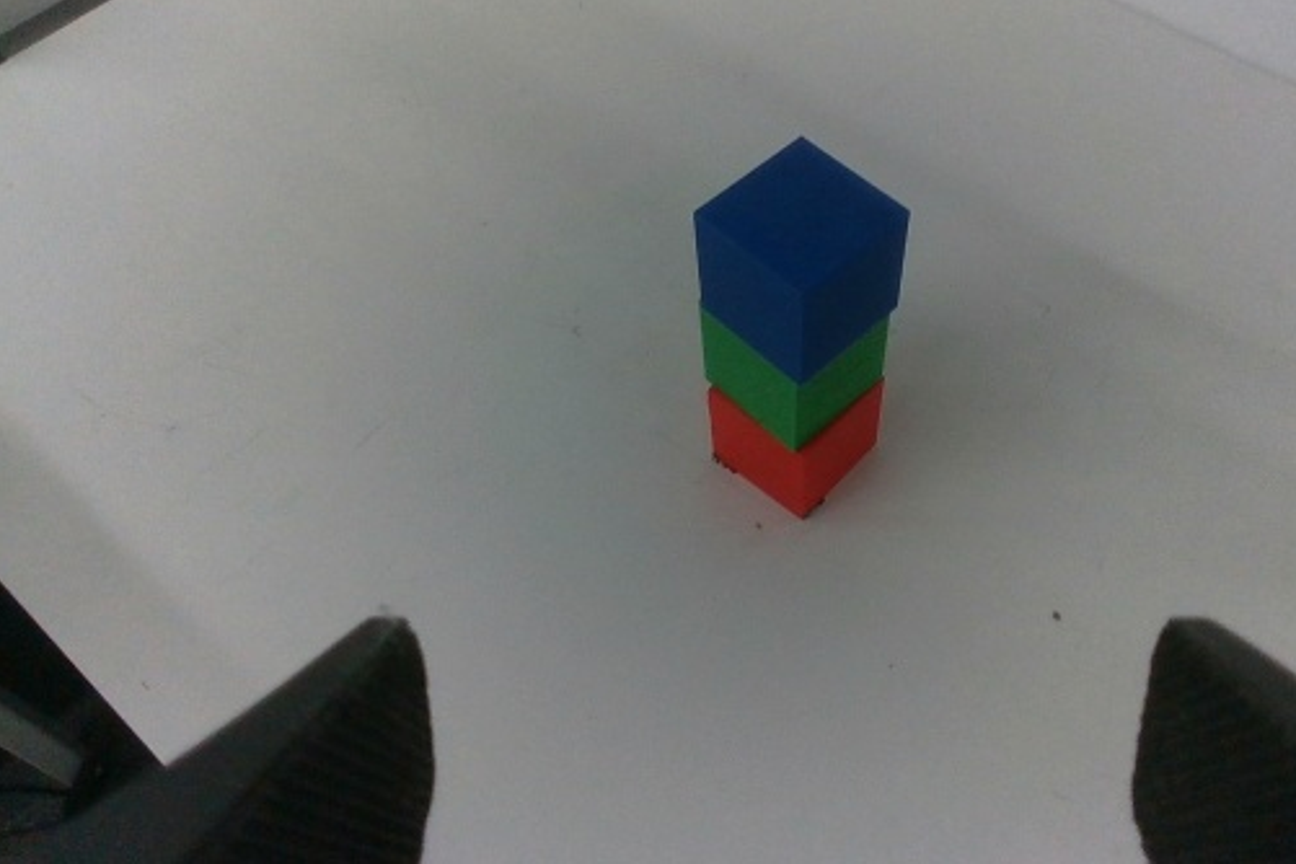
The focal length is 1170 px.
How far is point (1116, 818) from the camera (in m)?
0.404
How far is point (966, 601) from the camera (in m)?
0.450
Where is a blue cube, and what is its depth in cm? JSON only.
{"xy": [800, 231], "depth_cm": 36.4}
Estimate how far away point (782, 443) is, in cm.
43.4
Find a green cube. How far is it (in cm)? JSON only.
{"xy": [792, 410], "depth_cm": 40.7}
